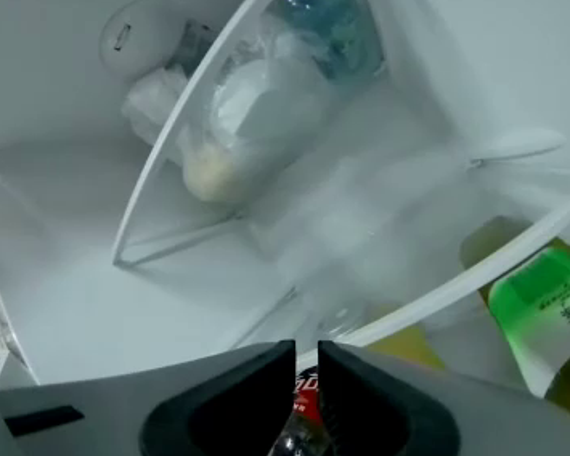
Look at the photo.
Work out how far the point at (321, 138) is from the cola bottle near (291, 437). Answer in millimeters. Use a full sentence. As the crow flies, the point at (321, 138) to the cola bottle near (291, 437) is 435 millimetres.
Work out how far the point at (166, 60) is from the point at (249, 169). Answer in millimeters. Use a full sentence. As the crow flies, the point at (166, 60) to the point at (249, 169) is 208 millimetres.
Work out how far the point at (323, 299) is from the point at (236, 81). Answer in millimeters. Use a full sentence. As the crow flies, the point at (323, 299) to the point at (236, 81) is 408 millimetres.
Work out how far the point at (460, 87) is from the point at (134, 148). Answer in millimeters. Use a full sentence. As the crow flies, the point at (460, 87) to the point at (134, 148) is 506 millimetres.
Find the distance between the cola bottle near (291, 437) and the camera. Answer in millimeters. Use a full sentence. The distance from the camera to the cola bottle near (291, 437) comes out to 229 millimetres.
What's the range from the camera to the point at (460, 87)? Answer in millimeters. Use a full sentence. From where the picture was taken, the point at (460, 87) is about 173 millimetres away.
